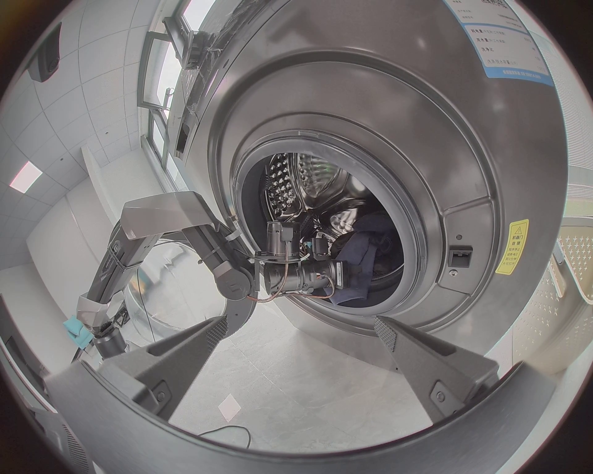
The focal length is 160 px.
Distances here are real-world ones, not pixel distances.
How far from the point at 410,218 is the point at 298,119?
133 mm

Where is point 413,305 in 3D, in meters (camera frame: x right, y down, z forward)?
(0.150, 0.090, 0.170)

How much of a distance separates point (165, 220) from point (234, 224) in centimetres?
18.2

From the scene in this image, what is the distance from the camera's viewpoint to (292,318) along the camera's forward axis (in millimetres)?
559

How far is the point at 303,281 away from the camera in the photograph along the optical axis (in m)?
0.25

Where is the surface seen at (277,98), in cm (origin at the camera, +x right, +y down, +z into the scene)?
(-1.9, -13.0, 12.2)

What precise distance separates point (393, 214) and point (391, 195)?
0.061ft

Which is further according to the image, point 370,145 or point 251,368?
point 251,368

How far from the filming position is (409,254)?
0.453 feet

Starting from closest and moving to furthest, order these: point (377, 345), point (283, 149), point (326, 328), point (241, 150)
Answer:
point (283, 149)
point (241, 150)
point (377, 345)
point (326, 328)

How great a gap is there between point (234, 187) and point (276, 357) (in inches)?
25.06

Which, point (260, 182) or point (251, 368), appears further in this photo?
point (251, 368)

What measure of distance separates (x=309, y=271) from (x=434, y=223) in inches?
7.27

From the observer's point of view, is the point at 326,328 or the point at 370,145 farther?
the point at 326,328

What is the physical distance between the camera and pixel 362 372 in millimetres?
381

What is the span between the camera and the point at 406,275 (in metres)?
0.15

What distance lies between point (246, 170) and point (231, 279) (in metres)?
0.16

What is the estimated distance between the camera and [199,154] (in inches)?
10.12

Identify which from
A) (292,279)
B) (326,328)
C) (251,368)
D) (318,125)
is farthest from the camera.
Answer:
(251,368)

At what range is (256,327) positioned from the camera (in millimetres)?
723

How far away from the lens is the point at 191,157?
0.28m

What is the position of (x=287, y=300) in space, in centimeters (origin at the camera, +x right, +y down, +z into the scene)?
(-2.9, 18.6, 44.9)

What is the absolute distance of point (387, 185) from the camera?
0.12 meters
